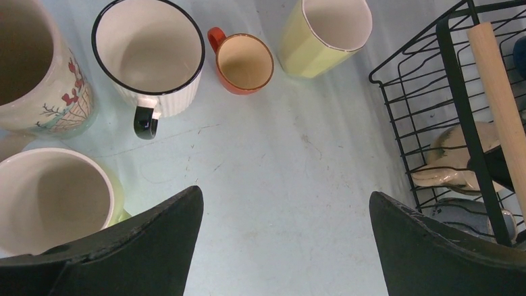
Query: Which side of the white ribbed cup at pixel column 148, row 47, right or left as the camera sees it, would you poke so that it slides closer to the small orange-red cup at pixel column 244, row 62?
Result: left
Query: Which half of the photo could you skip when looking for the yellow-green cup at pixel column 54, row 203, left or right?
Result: right
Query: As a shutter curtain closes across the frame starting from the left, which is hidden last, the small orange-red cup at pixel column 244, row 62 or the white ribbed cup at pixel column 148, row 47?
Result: the small orange-red cup
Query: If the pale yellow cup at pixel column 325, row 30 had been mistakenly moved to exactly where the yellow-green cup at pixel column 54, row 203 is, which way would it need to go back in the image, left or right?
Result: right
